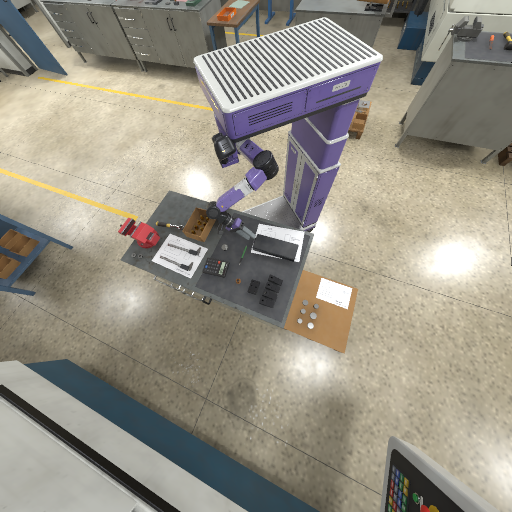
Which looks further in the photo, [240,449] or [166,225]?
[240,449]

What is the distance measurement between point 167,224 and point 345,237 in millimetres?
1852

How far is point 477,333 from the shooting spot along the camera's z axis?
1702 mm

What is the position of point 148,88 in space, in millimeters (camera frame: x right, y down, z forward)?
(-2103, -3277, 3681)

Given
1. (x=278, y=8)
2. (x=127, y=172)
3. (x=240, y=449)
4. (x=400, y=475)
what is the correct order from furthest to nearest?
(x=278, y=8) > (x=127, y=172) > (x=240, y=449) > (x=400, y=475)

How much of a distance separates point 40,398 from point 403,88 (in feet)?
18.452

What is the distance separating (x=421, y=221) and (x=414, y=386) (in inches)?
67.13

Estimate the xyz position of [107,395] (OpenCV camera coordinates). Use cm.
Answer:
(-117.9, 110.8, 149.4)

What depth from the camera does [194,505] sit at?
94.2 centimetres

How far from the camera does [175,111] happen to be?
3.326m

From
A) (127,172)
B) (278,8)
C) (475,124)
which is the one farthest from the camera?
(278,8)

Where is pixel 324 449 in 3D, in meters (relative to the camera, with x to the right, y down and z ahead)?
(0.537, 1.516, 1.474)

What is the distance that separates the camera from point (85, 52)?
13.271 feet

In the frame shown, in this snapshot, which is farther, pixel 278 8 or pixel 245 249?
pixel 278 8

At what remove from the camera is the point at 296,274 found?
1084 mm

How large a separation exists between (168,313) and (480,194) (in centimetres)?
385.0

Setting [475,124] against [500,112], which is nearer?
[500,112]

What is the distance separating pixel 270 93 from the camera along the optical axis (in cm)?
77.0

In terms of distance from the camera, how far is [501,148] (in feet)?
7.304

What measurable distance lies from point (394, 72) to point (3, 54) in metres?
7.791

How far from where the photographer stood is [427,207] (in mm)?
2232

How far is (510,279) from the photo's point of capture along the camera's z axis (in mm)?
1858

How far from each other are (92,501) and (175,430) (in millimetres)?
717
